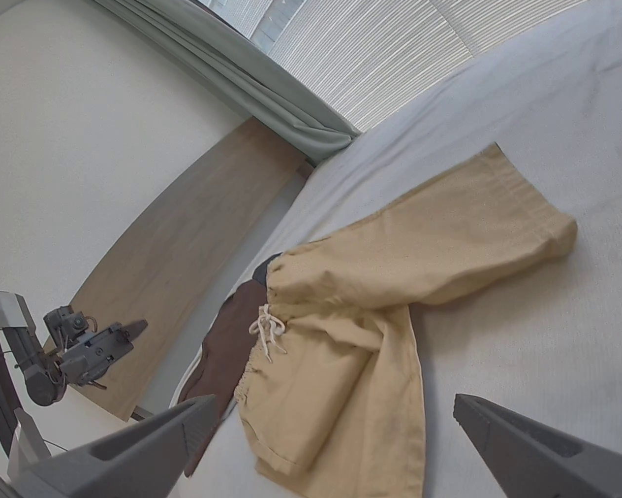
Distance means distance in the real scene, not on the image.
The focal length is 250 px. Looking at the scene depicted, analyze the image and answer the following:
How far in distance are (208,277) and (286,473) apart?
2.949 ft

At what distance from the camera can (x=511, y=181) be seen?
0.761ft

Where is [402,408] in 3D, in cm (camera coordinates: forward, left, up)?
(15.8, -6.6, -11.6)

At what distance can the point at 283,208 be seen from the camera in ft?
4.209

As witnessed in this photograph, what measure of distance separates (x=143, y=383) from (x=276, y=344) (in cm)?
72.3

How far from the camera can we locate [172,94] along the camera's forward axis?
116.7 centimetres

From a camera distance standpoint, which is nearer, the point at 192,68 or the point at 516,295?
the point at 516,295

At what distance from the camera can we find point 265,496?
0.683ft

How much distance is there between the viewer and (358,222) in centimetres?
47.2

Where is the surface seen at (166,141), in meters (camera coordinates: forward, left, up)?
(1.092, 0.686, 0.512)

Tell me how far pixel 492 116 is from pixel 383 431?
49.4 cm

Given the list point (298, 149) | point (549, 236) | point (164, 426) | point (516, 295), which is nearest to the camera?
point (164, 426)

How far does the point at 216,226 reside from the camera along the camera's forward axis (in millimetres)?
1077

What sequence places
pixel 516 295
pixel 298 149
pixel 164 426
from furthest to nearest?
pixel 298 149 > pixel 516 295 > pixel 164 426

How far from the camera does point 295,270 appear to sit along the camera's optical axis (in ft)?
1.417

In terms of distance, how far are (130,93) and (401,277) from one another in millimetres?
1529

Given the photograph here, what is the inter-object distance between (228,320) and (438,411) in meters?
0.496

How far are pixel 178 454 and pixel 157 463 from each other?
0.011 m

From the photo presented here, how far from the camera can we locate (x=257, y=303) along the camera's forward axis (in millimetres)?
537

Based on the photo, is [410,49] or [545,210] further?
[410,49]

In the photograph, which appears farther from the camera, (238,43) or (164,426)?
(238,43)

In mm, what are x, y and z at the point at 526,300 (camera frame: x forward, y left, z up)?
(151, -162, -36)

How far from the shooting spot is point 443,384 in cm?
16.5
